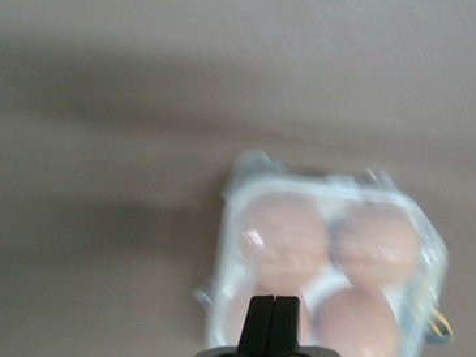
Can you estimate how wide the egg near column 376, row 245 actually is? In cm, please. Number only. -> 4.1
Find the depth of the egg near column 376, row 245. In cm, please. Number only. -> 23.6
